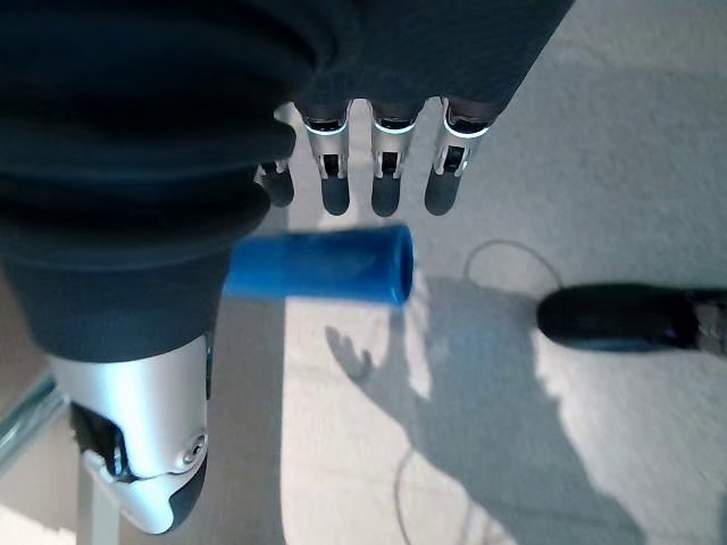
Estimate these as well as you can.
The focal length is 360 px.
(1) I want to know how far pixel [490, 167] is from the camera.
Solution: 17.3 inches
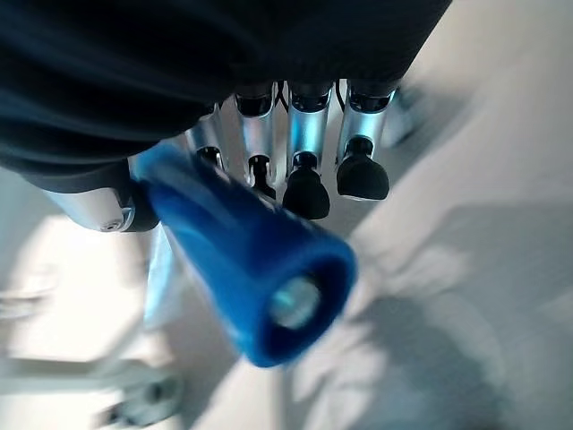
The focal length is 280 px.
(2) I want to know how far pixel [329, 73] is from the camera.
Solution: 3.2 inches
